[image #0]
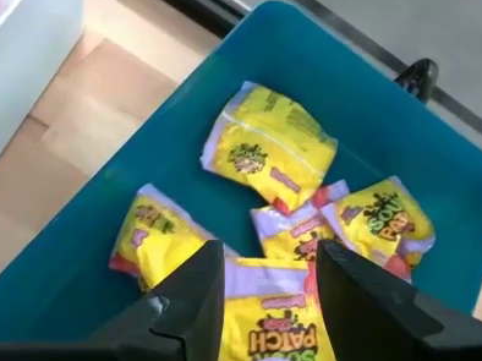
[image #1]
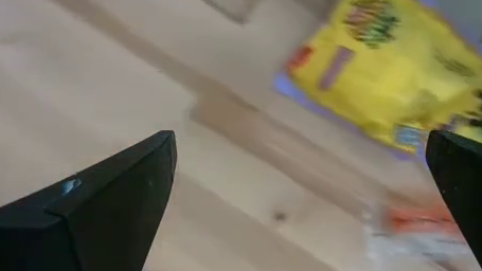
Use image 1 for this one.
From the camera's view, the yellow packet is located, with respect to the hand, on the right.
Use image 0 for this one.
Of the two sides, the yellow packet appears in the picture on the left.
